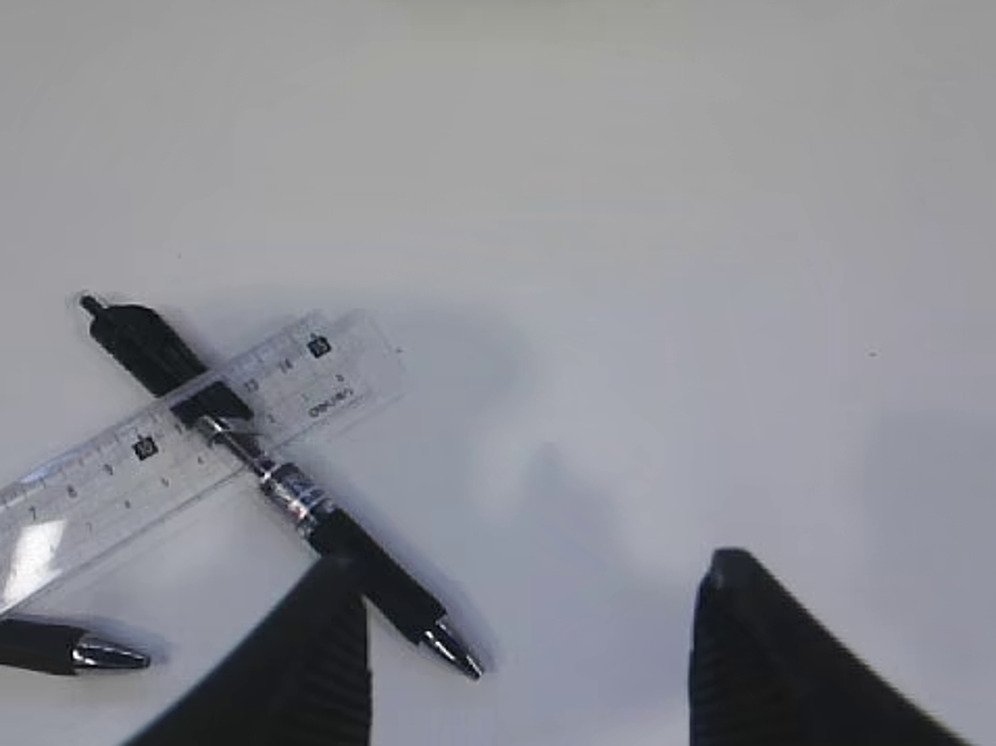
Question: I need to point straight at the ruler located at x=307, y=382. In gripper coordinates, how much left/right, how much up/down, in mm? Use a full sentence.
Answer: Aligning the claw with the ruler located at x=307, y=382 in the gripper's own frame takes 54 millimeters left and 40 millimeters down.

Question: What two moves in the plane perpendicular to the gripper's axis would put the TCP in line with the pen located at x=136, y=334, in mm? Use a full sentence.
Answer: To line the gripper up with the pen located at x=136, y=334 in its own frame, it should move 100 millimeters left and 30 millimeters down.

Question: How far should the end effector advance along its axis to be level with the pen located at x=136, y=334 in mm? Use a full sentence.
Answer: The forward offset of the pen located at x=136, y=334 from the gripper's fingertips along the gripper's pointing direction is 153 millimeters.

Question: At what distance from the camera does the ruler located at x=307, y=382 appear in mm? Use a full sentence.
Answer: From the viewpoint of this photo, the ruler located at x=307, y=382 is 266 millimeters away.

